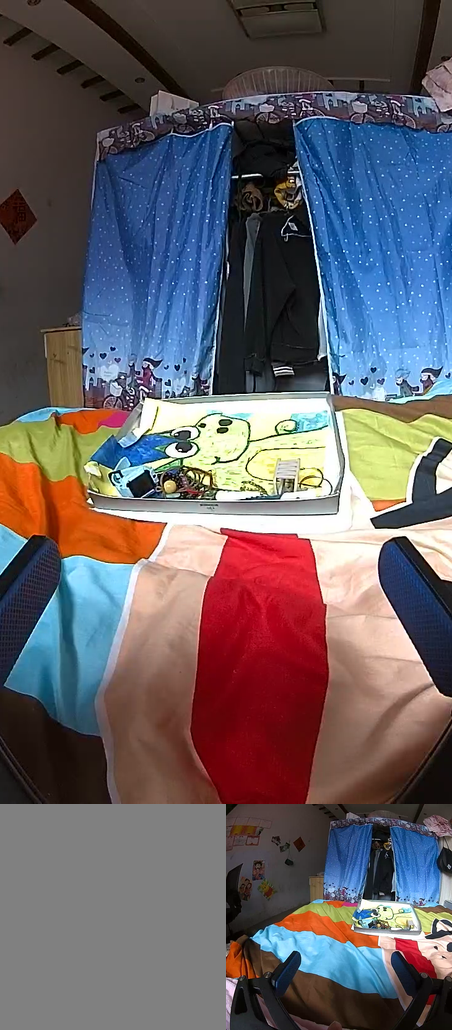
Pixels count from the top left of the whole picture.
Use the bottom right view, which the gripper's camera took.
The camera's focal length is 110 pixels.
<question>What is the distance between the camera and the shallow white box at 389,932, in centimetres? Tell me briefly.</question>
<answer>The shallow white box at 389,932 is at a depth of 45.2 centimetres.</answer>
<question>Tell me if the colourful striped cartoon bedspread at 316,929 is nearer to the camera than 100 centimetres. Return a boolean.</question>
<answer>True</answer>
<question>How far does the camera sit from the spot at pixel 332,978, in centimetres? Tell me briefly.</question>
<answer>The depth of the spot at pixel 332,978 is 23.0 centimetres.</answer>
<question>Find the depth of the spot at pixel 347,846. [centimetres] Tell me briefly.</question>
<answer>In this image, the depth of the spot at pixel 347,846 is roughly 120.2 centimetres.</answer>
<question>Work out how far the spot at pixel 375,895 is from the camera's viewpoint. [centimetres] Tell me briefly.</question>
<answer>Seen from the camera, the spot at pixel 375,895 lies at a depth of 136.0 centimetres.</answer>
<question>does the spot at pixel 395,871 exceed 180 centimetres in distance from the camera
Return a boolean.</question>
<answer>False</answer>
